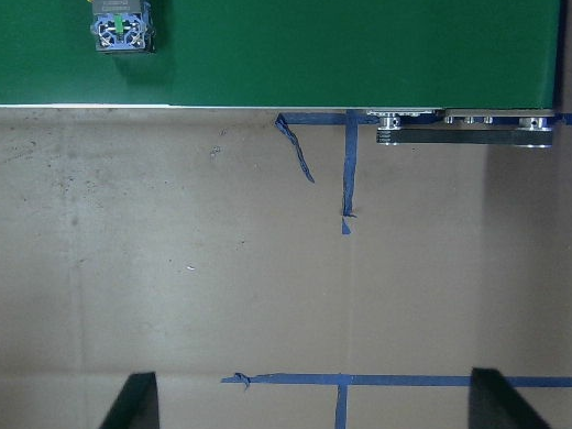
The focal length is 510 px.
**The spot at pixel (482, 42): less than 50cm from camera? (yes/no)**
Yes.

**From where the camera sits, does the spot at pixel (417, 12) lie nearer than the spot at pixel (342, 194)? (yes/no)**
Yes.

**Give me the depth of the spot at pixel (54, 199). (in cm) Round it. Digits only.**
45

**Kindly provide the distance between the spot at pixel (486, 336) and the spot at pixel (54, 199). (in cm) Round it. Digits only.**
41

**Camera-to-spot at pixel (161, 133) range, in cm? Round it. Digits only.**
44

